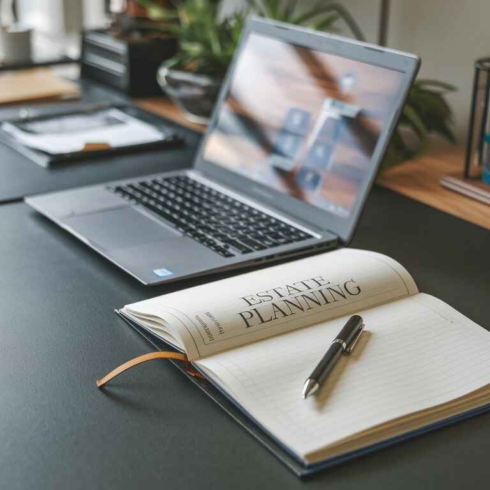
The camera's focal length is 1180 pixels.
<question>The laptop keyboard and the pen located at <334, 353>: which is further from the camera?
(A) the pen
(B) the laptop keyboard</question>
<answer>B</answer>
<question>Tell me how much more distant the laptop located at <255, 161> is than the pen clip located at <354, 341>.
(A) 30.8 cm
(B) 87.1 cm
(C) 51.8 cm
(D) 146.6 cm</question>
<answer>A</answer>
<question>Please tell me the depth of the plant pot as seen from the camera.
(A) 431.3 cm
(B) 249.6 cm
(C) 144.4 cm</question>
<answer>C</answer>
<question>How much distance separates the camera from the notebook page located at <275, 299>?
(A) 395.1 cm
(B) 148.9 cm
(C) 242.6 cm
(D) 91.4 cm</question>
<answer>D</answer>
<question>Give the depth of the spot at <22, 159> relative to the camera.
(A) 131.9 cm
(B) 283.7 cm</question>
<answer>A</answer>
